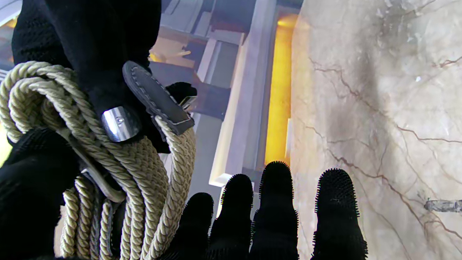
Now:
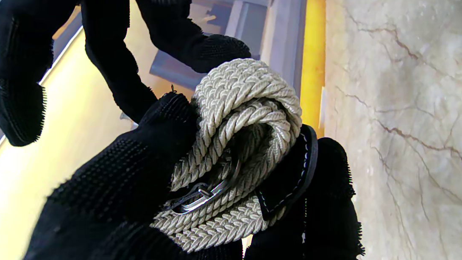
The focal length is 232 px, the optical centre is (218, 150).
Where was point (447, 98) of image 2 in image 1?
[377, 131]
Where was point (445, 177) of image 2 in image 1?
[379, 202]
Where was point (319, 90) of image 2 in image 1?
[286, 122]
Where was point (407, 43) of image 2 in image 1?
[349, 82]
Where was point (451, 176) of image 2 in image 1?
[383, 202]
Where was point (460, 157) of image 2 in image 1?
[388, 184]
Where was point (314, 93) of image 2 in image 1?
[281, 123]
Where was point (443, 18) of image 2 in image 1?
[373, 62]
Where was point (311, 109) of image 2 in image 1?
[278, 138]
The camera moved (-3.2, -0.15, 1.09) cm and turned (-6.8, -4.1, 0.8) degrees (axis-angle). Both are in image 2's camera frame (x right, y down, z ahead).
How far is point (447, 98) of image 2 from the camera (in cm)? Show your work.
Match in image 1: (377, 131)
Lens distortion: small
With the camera's turn undone = (377, 131) rotated by (6.8, 4.1, -0.8) degrees = (405, 98)
Parallax in x = 405 - 447 = -42 px
Pixels from centre = 405 - 218 = 187 px
Depth = (focal length * move right - pixels from centre * move ahead) / parallax = (232 * (-3.2) - 187 * 1.09) / (-42) = (-742.4 - 203.83) / (-42) = -946.23 / (-42) = 22.5 cm
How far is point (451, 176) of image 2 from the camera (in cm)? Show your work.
Match in image 1: (383, 202)
Lens distortion: small
With the camera's turn undone = (383, 202) rotated by (6.8, 4.1, -0.8) degrees = (406, 173)
Parallax in x = 406 - 451 = -45 px
Pixels from centre = 406 - 218 = 188 px
Depth = (focal length * move right - pixels from centre * move ahead) / parallax = (232 * (-3.2) - 188 * 1.09) / (-45) = (-742.4 - 204.92) / (-45) = -947.32 / (-45) = 21.1 cm
